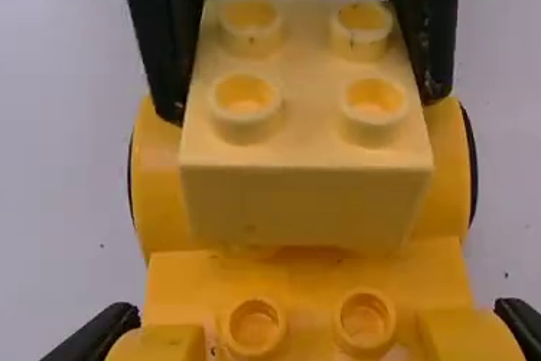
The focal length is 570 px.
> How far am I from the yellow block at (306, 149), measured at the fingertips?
I'd put it at 0.038 m.
